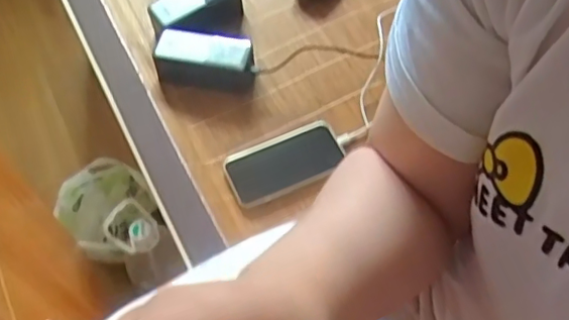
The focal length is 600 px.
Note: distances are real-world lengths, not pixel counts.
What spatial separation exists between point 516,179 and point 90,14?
876 millimetres

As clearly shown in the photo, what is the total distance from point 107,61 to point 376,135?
29.46 inches

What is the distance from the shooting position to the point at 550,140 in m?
0.297

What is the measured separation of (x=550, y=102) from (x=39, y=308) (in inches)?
20.44

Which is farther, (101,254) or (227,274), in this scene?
(101,254)

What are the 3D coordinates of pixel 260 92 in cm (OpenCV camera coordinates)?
(-3.2, -9.1, 81.2)

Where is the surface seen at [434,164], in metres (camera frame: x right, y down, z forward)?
(0.110, 0.003, 0.442)

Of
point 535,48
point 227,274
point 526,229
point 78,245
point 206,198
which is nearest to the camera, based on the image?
point 535,48

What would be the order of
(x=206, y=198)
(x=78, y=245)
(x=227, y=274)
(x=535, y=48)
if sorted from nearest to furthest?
(x=535, y=48) → (x=227, y=274) → (x=206, y=198) → (x=78, y=245)

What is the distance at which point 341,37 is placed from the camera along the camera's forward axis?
0.840 meters

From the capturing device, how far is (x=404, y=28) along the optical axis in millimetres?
362

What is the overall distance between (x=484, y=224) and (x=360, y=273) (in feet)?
0.289

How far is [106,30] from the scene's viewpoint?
3.470ft

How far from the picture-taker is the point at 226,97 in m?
0.805

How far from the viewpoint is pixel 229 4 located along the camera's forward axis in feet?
2.848

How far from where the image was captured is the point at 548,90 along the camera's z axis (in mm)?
285

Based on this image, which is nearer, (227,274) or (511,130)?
(511,130)

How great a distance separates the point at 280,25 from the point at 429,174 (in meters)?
0.476

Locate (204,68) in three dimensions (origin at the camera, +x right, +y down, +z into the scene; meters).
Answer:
(-0.108, -0.123, 0.811)

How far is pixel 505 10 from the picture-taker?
29.0cm

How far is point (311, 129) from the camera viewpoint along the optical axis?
2.561ft

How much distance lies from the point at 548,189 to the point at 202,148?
52.3 cm
